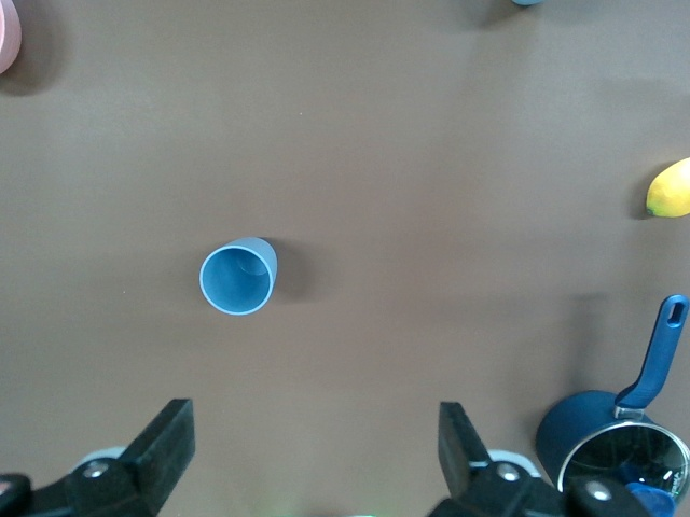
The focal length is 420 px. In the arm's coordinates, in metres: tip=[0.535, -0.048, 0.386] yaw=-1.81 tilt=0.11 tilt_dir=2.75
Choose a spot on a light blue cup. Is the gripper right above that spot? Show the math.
Light blue cup: at (238, 274)
Spot straight below the gripper: (340, 240)
Gap right in the picture ≈ -0.132 m
Gap up in the picture ≈ -0.039 m
Picture right, in the arm's axes = (cos(yaw), sin(yaw)) = (cos(-1.81), sin(-1.81)) = (-0.237, -0.972)
Picture up, in the arm's axes = (-sin(yaw), cos(yaw)) = (0.972, -0.237)
Move = gap right · picture right + gap up · picture up = -0.132 · (-0.237, -0.972) + (-0.039) · (0.972, -0.237) = (-0.007, 0.138) m
Target = tip + move = (0.535, -0.048) + (-0.007, 0.138) = (0.528, 0.090) m
Distance to move = √((-0.007)² + 0.138²) = 0.138 m
Lined up (within 0.02 m)? 0.138 ≥ 0.02, so no
